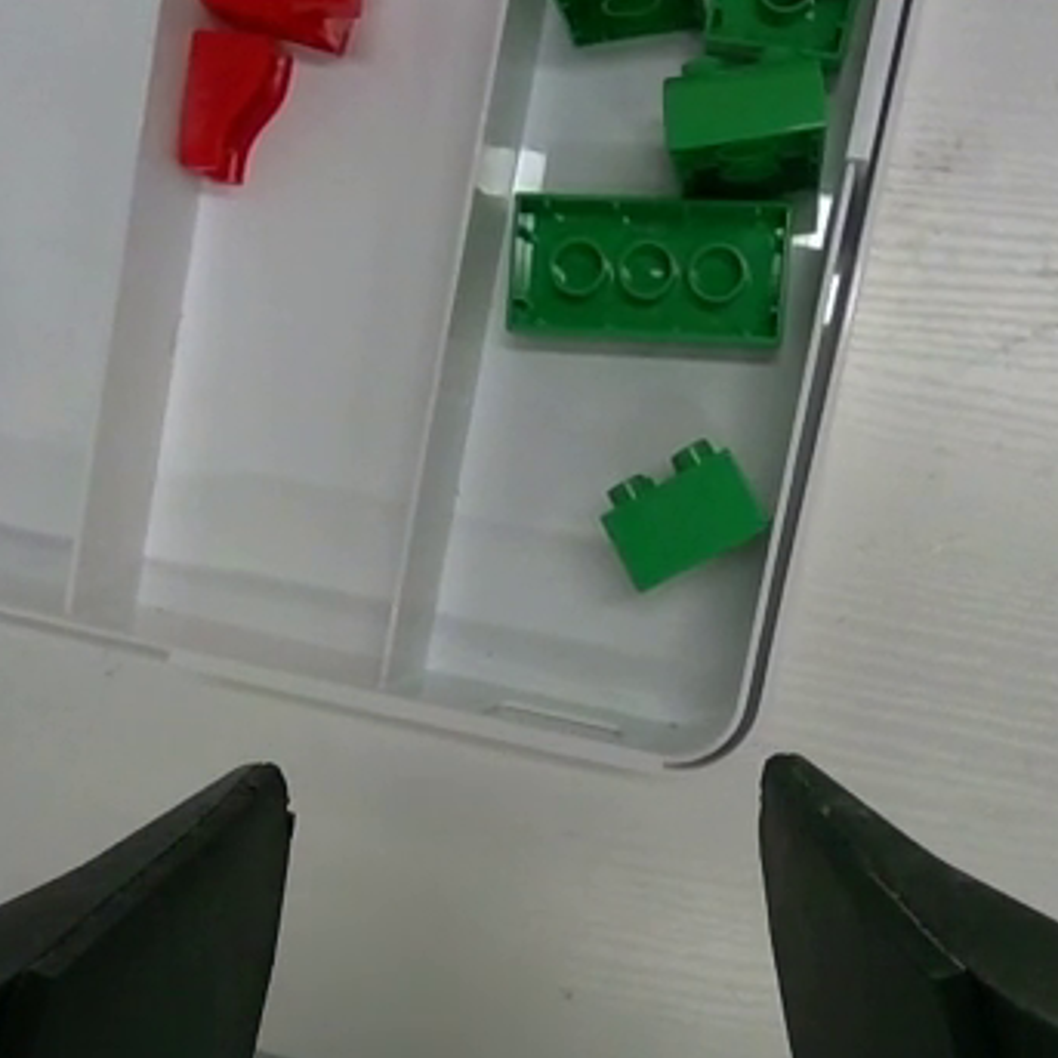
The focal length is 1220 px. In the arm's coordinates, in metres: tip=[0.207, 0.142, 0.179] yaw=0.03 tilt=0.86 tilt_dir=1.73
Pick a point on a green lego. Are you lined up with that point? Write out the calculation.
Green lego: at (670, 525)
Spot straight below the gripper: (643, 693)
Gap right in the image ≈ 0.009 m
Gap up in the image ≈ 0.039 m
Image right, in the arm's axes = (cos(yaw), sin(yaw)) = (cos(0.03), sin(0.03)) = (1.000, 0.030)
Image up, in the arm's axes = (-sin(yaw), cos(yaw)) = (-0.030, 1.000)
Move = gap right × image right + gap up × image up = 0.009 × (1.000, 0.030) + 0.039 × (-0.030, 1.000) = (0.008, 0.039) m
Goal = tip + move = (0.207, 0.142) + (0.008, 0.039) = (0.215, 0.181) m
Distance to move = √(0.008² + 0.039²) = 0.040 m
Lined up (within 0.02 m)? 0.040 ≥ 0.02, so no
